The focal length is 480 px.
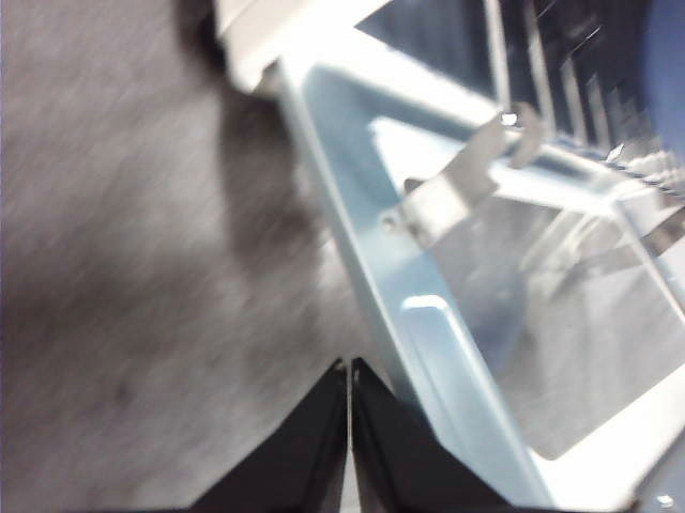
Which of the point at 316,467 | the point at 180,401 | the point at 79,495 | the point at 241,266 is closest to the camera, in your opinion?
the point at 316,467

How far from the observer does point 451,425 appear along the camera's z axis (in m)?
0.121

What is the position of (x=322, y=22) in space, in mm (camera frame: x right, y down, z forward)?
(-7, -62, 128)

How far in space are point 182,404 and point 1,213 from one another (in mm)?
70

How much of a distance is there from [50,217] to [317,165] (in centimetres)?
7.2

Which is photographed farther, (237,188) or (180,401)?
(237,188)

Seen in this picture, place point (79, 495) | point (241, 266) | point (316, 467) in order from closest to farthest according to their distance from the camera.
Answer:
point (316, 467)
point (79, 495)
point (241, 266)

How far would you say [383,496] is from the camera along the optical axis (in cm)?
7.1

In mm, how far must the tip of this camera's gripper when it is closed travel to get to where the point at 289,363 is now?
56

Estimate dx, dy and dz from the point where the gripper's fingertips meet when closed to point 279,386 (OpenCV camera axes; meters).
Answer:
(-0.026, 0.015, 0.046)

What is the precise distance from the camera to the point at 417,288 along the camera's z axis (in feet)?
0.472

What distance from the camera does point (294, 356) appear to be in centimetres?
17.6

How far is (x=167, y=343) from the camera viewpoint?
14.4 cm

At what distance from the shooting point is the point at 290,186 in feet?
0.619

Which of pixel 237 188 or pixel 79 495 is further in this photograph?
pixel 237 188

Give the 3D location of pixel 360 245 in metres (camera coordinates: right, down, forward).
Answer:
(0.003, -0.003, 0.129)

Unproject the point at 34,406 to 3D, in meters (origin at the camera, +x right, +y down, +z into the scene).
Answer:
(-0.077, 0.036, 0.118)

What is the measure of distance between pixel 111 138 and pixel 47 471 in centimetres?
9.1

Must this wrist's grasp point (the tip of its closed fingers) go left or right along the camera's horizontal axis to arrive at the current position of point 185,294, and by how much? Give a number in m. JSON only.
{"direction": "left", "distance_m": 0.052}

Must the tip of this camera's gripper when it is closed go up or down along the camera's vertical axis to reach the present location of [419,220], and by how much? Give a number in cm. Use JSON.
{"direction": "up", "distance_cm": 4.1}

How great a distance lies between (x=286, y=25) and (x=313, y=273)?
0.091m

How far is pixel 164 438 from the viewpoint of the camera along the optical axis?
5.46 inches

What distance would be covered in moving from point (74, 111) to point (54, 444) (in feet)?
0.292

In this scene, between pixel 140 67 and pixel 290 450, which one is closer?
pixel 290 450

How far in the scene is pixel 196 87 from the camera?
16.7 cm

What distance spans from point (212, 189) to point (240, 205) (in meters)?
0.011

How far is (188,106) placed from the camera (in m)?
0.163
